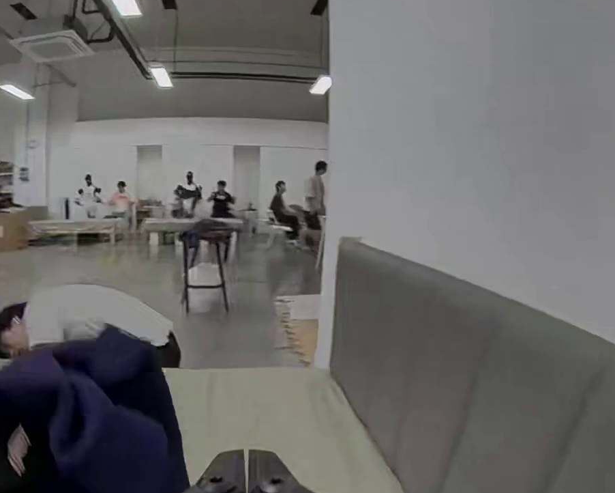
[request] Distance, the surface at (0,122) to the surface at (228,12), in meters?
[reply] Just about 5.84 metres.
[request] Given the surface at (493,17) and the surface at (104,162), return the one closer to the camera.
[reply] The surface at (493,17) is in front.
[request] What's the front-to-back distance from the surface at (446,3) to the surface at (0,122), relative to the camera, in meters?
[reply] My estimate is 6.20 metres.
